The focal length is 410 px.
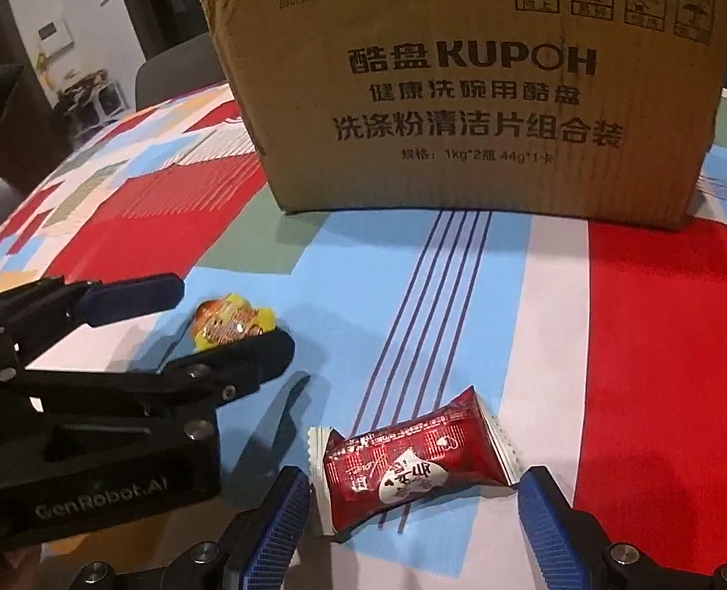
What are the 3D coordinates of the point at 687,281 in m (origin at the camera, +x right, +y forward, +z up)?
(0.151, 0.148, 0.013)

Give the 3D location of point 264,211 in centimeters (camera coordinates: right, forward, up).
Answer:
(-6.5, 25.7, 5.5)

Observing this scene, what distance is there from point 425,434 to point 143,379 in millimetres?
82

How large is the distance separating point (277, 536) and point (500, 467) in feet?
0.22

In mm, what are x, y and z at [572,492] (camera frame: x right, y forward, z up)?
(65, 104, -61)

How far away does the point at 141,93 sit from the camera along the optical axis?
0.81 meters

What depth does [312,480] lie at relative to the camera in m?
0.12

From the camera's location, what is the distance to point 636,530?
0.09 meters

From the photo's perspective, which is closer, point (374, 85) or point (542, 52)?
point (542, 52)

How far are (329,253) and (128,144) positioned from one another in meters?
0.57

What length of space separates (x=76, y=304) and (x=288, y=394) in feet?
0.33

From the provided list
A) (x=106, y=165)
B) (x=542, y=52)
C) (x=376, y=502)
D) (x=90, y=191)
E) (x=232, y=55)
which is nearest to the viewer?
(x=376, y=502)

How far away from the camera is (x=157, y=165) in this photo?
16.06 inches

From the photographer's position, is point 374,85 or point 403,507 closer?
point 403,507

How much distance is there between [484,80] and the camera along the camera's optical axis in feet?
0.49

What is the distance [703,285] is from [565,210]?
0.265 feet

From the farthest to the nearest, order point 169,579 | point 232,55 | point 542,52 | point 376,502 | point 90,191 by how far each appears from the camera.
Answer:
point 90,191 > point 232,55 > point 542,52 > point 376,502 > point 169,579

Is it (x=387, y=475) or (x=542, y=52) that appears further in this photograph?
(x=542, y=52)

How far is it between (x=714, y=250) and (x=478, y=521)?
18.8cm

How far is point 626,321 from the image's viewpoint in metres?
0.14

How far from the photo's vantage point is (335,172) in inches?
8.33

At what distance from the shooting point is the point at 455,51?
14.4 cm

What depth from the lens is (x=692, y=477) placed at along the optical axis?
3.65 inches
